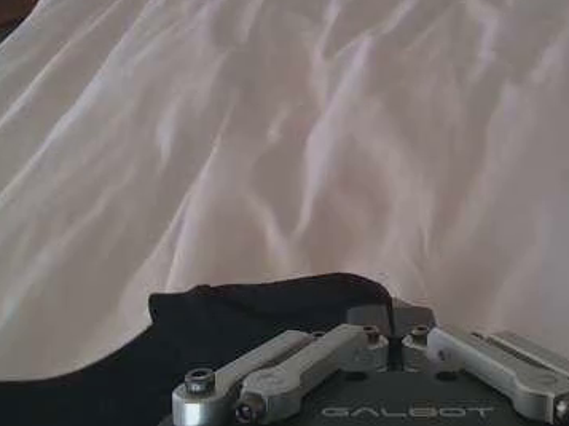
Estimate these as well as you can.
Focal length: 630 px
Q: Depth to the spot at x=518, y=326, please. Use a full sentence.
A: Along the camera's viewing axis, the spot at x=518, y=326 is 31.2 cm out.
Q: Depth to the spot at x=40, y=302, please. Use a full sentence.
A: Along the camera's viewing axis, the spot at x=40, y=302 is 46.0 cm out.
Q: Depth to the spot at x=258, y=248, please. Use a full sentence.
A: Along the camera's viewing axis, the spot at x=258, y=248 is 41.6 cm out.
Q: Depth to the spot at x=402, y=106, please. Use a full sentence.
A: Along the camera's viewing axis, the spot at x=402, y=106 is 46.9 cm out.
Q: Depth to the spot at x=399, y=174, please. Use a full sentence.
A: Along the camera's viewing axis, the spot at x=399, y=174 is 41.1 cm out.
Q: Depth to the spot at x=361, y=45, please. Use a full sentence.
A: Along the camera's viewing axis, the spot at x=361, y=45 is 57.3 cm out.
